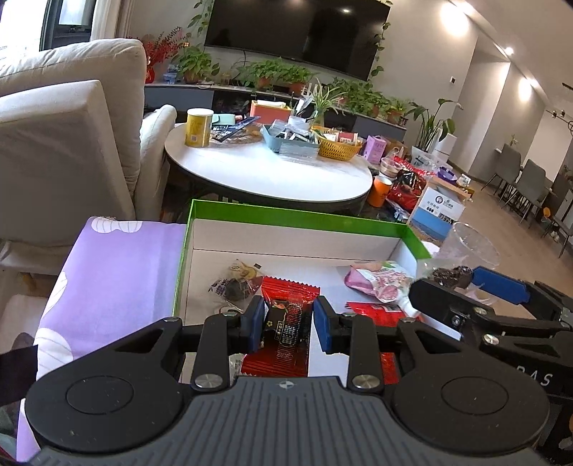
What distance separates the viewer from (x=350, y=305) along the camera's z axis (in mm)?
280

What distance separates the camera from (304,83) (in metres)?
2.13

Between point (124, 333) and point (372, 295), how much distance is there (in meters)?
0.27

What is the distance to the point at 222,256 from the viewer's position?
307 millimetres

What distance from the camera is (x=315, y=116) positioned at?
3.666 ft

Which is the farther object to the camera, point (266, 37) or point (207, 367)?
point (266, 37)

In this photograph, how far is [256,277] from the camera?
0.909 ft

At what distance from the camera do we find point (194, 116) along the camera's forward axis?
0.73m

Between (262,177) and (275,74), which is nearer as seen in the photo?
(262,177)

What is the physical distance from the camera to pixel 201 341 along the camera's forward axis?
0.08m

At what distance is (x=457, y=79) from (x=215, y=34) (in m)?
2.87

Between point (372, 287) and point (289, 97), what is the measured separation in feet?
7.25

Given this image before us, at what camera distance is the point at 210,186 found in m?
0.65

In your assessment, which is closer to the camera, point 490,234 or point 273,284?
point 273,284

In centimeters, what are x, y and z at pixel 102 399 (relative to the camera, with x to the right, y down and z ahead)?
(-4.4, 3.8, 4.4)

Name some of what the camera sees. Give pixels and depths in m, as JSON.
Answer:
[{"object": "dark wrapped snack", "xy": [236, 283], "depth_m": 0.261}, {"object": "red packet", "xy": [380, 311], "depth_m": 0.264}, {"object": "pink packet", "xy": [380, 283], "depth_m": 0.279}, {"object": "green-rimmed box", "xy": [297, 220], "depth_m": 0.303}, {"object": "purple cloth", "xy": [115, 272], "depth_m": 0.246}]

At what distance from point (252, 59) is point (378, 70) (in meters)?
1.26

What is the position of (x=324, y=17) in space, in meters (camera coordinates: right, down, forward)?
(0.344, -1.988, 1.765)
